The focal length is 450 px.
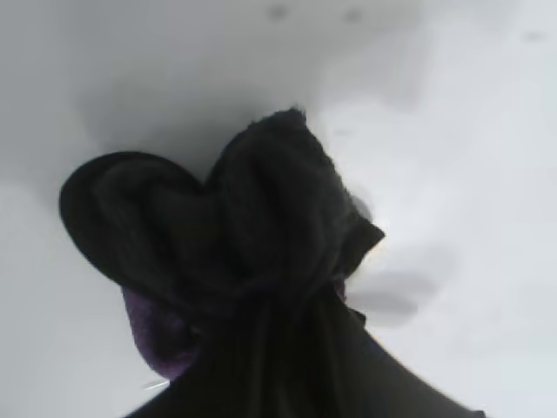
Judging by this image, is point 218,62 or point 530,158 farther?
point 530,158

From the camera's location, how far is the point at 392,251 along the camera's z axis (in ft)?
0.565

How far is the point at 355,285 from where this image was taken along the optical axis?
0.575ft

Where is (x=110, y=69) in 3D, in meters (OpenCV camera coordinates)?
(-0.049, -0.037, 0.128)

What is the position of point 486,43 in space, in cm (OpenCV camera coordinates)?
(6.8, -5.2, 14.9)

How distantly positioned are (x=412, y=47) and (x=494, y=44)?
0.030 meters

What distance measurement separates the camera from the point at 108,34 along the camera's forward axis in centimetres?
12.5

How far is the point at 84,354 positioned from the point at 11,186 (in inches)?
2.72

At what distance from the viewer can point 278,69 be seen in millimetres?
137

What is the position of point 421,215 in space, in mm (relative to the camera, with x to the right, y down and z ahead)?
(53, 6, 168)

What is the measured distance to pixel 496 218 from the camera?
6.86 inches

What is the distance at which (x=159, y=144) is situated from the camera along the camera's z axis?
140 mm

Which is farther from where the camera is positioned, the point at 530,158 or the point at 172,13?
the point at 530,158

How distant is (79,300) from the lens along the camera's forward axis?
15.9cm

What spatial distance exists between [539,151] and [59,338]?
189mm

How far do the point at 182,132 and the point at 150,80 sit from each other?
0.059 ft

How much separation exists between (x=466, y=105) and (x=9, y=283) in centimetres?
16.7

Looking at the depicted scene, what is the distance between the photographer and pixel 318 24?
13.4 centimetres

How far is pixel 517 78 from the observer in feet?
0.508

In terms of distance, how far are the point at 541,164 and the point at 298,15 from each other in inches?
4.23
